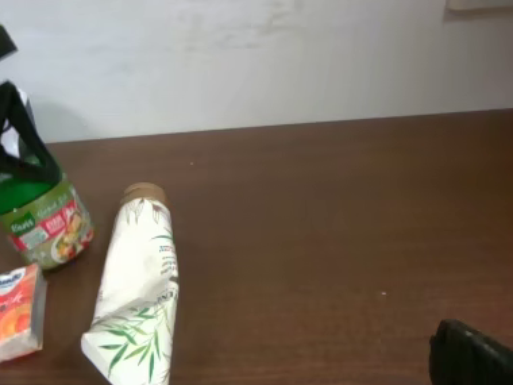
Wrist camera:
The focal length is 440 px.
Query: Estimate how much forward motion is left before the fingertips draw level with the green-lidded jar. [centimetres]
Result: I'd say 23.0 centimetres.
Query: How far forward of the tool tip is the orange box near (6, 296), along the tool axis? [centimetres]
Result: 18.4 centimetres more.
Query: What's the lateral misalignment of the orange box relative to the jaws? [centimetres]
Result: For the orange box: 14.7 centimetres left.
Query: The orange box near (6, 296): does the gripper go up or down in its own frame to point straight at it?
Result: Go down.
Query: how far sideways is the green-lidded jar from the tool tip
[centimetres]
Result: About 13.1 centimetres left, I think.
